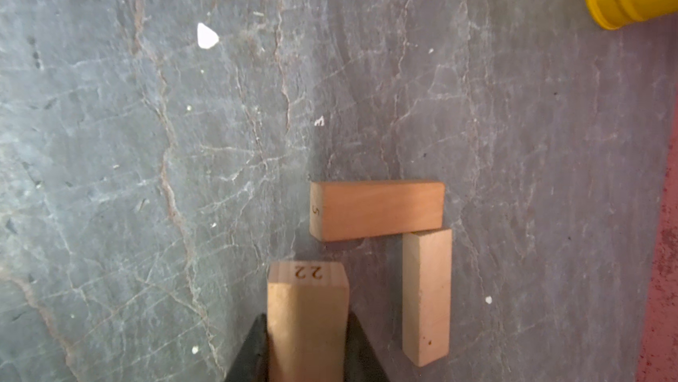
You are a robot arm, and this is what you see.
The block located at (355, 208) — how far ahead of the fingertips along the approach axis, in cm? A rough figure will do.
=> The block located at (355, 208): 5cm.
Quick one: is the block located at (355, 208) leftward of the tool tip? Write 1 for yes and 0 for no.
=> 0
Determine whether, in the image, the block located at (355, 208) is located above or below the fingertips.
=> In the image, the block located at (355, 208) is above the fingertips.
